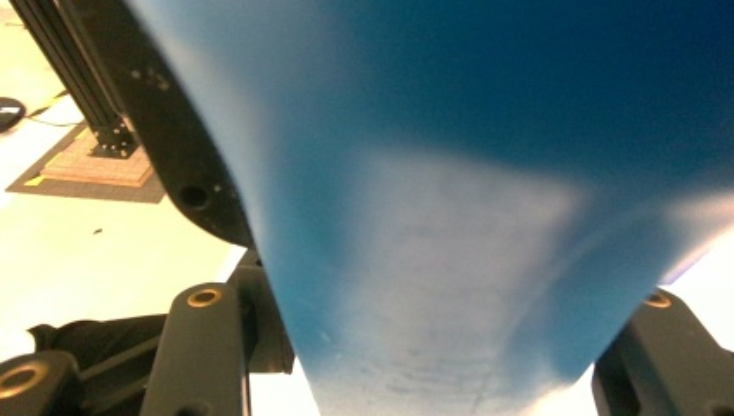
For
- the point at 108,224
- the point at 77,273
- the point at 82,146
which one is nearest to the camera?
the point at 77,273

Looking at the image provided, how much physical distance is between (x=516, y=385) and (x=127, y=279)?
4.453 feet

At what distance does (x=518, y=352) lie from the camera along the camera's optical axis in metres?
0.065

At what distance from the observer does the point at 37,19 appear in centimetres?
153.2

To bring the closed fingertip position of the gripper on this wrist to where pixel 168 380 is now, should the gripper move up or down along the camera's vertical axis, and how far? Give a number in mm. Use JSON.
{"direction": "down", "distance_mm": 18}

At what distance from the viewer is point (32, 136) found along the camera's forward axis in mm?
1900

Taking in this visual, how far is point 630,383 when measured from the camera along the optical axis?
0.066 metres

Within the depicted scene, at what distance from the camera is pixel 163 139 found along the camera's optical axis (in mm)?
62

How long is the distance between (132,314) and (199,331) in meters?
1.236

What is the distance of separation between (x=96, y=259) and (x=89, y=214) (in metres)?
0.262

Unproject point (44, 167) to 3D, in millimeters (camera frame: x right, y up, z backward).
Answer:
(-1425, 184, -1652)

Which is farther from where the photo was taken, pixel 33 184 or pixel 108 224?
pixel 33 184

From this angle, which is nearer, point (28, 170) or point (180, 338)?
point (180, 338)

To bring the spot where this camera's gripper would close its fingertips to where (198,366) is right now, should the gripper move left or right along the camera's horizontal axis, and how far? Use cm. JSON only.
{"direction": "left", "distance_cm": 3.5}

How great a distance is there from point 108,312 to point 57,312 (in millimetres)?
151

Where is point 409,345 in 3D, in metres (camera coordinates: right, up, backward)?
(0.008, -0.024, -0.065)

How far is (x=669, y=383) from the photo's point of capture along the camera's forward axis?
5.6cm

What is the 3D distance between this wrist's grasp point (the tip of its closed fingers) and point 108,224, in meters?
1.562

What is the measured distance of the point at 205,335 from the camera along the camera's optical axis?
0.065m

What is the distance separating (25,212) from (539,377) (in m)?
1.898

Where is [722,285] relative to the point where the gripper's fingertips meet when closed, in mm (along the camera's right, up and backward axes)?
(290, -56, -201)

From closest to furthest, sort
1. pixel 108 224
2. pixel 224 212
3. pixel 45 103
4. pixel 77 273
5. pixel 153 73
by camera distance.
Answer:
pixel 153 73, pixel 224 212, pixel 77 273, pixel 108 224, pixel 45 103

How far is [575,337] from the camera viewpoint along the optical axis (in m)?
0.064

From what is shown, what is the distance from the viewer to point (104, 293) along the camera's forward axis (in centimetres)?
113.9

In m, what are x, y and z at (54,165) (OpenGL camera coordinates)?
(-1.388, 0.193, -1.663)

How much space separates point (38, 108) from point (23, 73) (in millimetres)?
685

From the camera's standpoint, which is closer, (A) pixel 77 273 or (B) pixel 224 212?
(B) pixel 224 212
